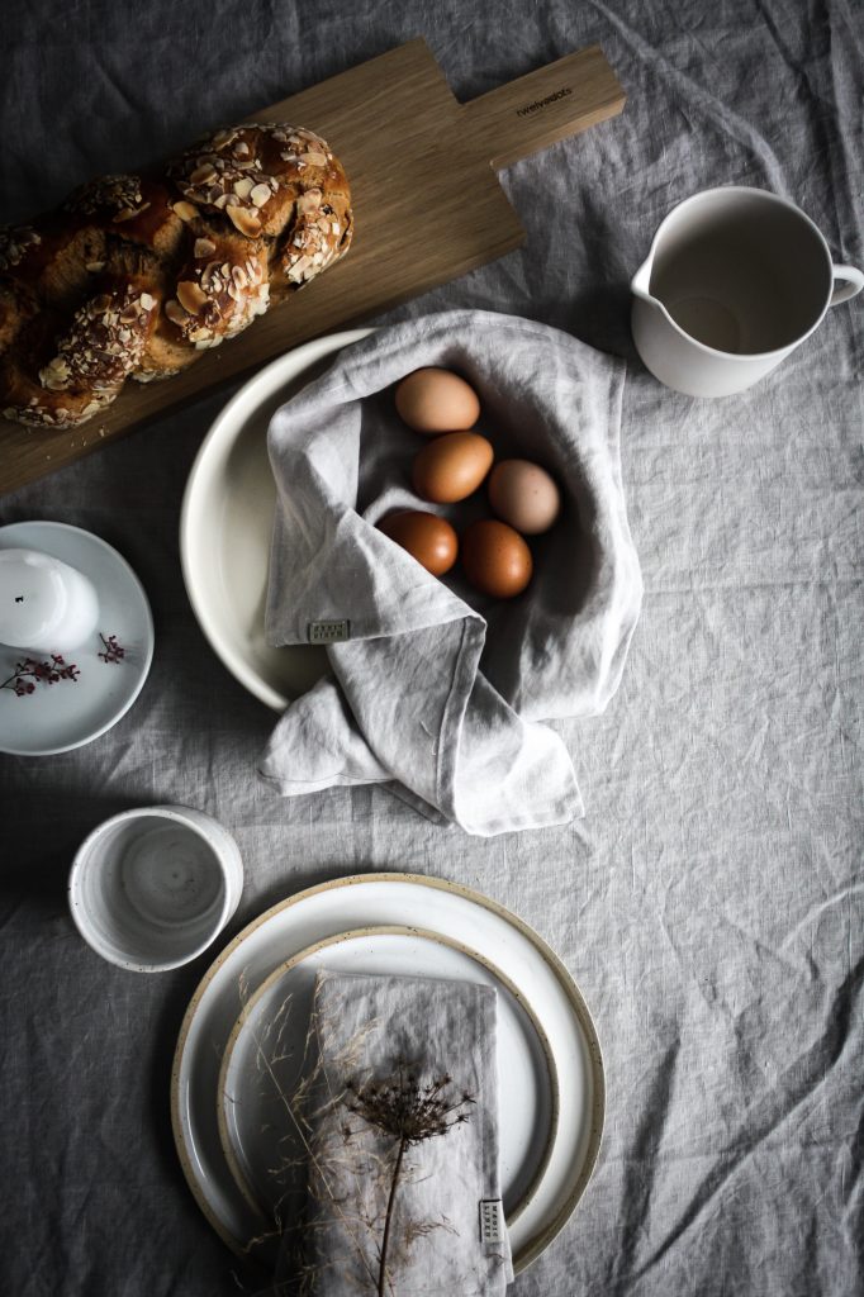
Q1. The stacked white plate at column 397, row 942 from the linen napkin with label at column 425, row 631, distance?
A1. 19.7 cm

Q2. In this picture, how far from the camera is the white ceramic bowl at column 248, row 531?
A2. 70.5 cm

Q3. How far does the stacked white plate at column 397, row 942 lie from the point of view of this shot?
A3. 68.9 cm

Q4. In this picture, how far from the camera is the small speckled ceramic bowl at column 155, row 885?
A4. 70.9 cm

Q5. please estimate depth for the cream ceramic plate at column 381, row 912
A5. 69.6 cm

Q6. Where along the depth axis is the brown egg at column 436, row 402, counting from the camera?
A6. 66.6 cm

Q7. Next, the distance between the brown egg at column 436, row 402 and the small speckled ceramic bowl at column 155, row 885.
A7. 35.1 cm

